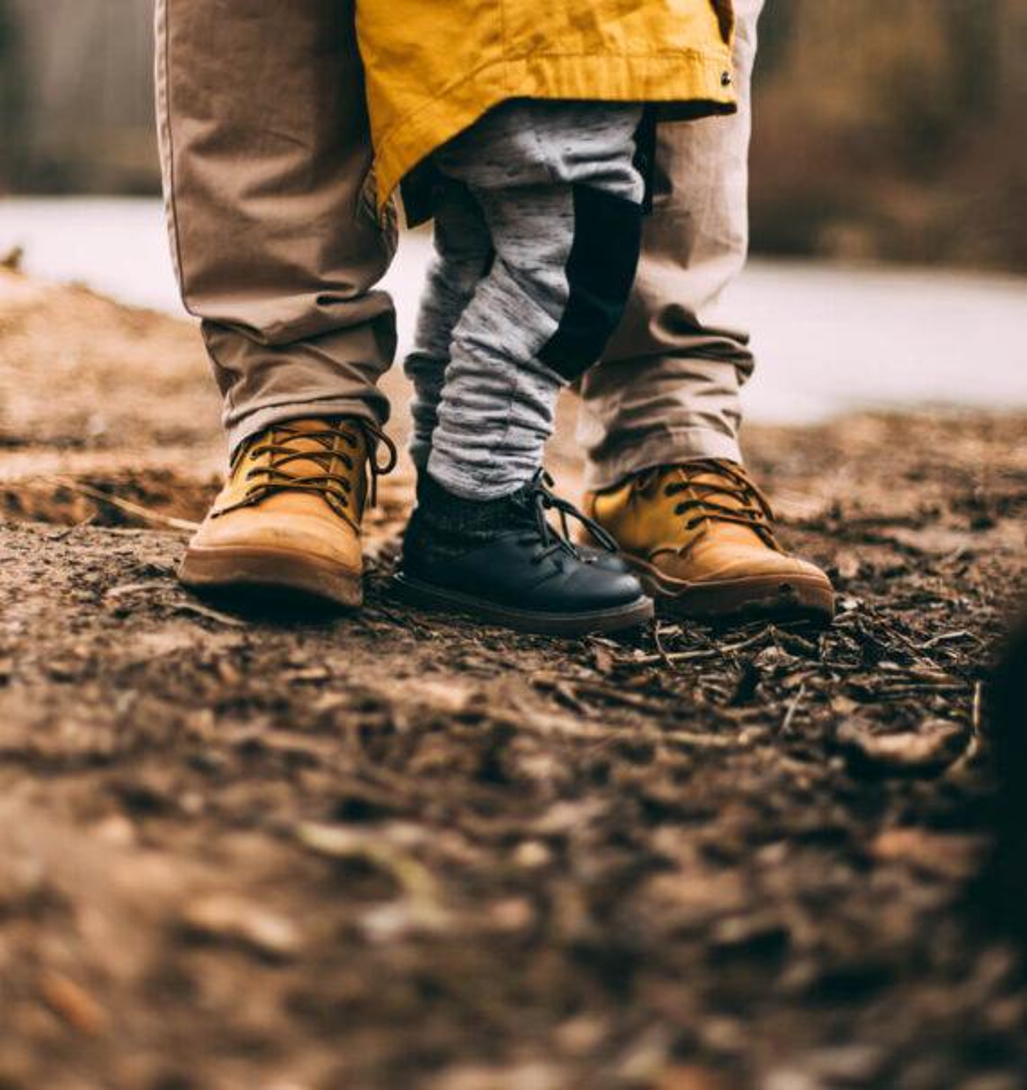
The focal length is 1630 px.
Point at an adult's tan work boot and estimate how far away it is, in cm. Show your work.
Pixel: (708, 545)
Opposite edges: (590, 492), (833, 613)
Size in pixels = sqrt((833 - 590)^2 + (613 - 492)^2) = 271 px
Physical size: about 17.6 cm
Depth = focal length * physical size / size in pixels = 1630 * 17.6 / 271 = 105.9 cm
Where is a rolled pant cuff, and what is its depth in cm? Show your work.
Pixel: (296, 413)
Opposite edges: (227, 429), (366, 404)
Size in pixels = sqrt((366 - 227)^2 + (429 - 404)^2) = 141 px
Physical size: about 8.6 cm
Depth = focal length * physical size / size in pixels = 1630 * 8.6 / 141 = 99.4 cm
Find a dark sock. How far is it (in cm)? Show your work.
Pixel: (462, 519)
Opposite edges: (408, 526), (528, 510)
Size in pixels = sqrt((528 - 408)^2 + (526 - 510)^2) = 121 px
Physical size: about 7.3 cm
Depth = focal length * physical size / size in pixels = 1630 * 7.3 / 121 = 98.3 cm
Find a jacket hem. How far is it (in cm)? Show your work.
Pixel: (555, 83)
Opposite edges: (379, 134), (728, 62)
Size in pixels = sqrt((728 - 379)^2 + (134 - 62)^2) = 356 px
Physical size: about 19.3 cm
Depth = focal length * physical size / size in pixels = 1630 * 19.3 / 356 = 88.4 cm
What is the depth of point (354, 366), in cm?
101.8
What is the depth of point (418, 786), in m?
0.757
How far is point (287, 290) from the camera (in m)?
0.999
